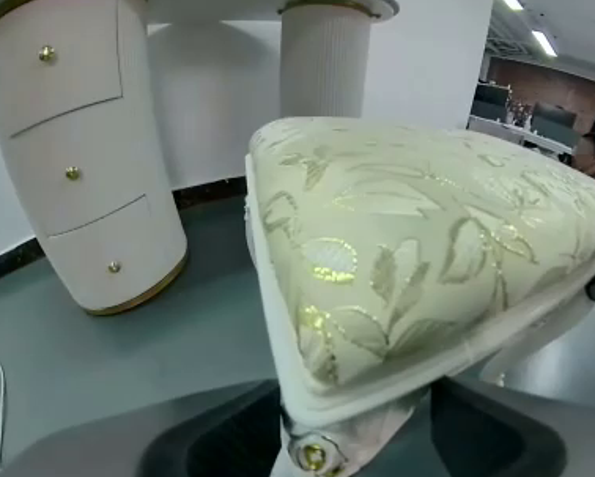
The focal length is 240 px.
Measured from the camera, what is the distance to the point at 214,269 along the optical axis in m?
0.687

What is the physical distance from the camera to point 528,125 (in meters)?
2.141

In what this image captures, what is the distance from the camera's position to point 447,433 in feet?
0.185

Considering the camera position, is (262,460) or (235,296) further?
(235,296)

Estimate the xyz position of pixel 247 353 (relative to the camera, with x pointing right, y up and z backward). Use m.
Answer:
(-0.107, -0.227, -0.454)

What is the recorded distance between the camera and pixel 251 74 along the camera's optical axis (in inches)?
35.03

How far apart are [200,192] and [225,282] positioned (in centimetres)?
56.1

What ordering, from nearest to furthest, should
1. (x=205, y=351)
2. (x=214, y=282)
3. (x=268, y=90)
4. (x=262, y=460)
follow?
1. (x=262, y=460)
2. (x=205, y=351)
3. (x=214, y=282)
4. (x=268, y=90)

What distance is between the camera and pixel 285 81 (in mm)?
697

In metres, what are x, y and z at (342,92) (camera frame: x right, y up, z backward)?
(0.115, 0.443, -0.661)

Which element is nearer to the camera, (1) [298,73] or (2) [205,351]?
(2) [205,351]

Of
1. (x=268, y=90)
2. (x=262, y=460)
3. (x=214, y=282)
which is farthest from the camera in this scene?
(x=268, y=90)

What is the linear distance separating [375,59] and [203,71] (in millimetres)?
802

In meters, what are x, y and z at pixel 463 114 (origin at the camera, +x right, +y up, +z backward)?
(1.229, 1.034, -1.485)

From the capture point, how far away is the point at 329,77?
635 mm

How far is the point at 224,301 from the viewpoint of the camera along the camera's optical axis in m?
0.581

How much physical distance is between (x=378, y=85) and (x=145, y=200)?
1.190 meters

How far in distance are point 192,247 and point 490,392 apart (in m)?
0.840

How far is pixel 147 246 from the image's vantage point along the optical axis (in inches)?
22.16

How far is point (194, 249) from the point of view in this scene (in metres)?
0.782

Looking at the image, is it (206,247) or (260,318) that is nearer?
(260,318)

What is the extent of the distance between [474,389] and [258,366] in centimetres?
44.2

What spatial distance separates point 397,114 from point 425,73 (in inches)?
13.23
